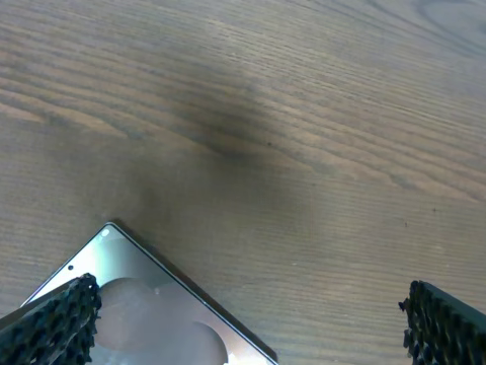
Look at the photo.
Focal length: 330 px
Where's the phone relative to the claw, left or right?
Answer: left
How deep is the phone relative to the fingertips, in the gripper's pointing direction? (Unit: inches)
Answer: 3.5 in
